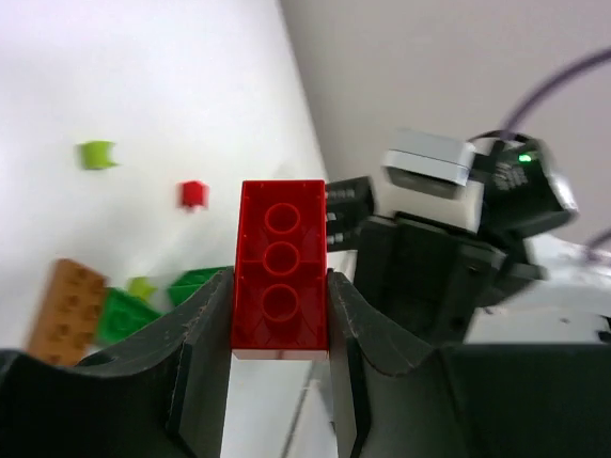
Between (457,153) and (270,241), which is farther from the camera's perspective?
(457,153)

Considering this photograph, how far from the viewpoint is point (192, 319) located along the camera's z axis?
9.8 centimetres

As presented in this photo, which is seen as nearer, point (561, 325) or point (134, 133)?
point (134, 133)

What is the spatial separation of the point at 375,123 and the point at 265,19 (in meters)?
0.285

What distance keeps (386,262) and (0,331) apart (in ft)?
0.679

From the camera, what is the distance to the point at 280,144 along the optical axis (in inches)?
23.06

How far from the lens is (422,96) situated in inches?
29.04

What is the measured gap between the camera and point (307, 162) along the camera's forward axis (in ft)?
2.237

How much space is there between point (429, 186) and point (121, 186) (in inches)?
8.09

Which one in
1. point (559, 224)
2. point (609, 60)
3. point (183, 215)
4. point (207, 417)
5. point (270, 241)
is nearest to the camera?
point (207, 417)

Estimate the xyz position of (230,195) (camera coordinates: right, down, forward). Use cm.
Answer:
(-7.8, -3.4, 43.1)

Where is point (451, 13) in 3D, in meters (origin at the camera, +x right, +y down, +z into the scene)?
(0.232, -0.344, 0.666)

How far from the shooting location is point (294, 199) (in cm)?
15.8

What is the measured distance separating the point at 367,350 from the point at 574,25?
0.760 m

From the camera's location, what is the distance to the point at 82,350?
0.233 metres

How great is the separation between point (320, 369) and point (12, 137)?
0.476m

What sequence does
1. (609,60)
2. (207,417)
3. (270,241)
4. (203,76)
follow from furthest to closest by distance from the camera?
(609,60), (203,76), (270,241), (207,417)

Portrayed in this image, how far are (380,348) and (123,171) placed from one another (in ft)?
0.873

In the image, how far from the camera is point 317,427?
21.59 inches

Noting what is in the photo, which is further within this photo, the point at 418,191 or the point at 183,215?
the point at 183,215

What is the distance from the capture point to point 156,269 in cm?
31.1

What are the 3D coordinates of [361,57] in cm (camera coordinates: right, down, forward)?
(9.8, -30.0, 72.9)

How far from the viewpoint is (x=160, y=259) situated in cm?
31.8
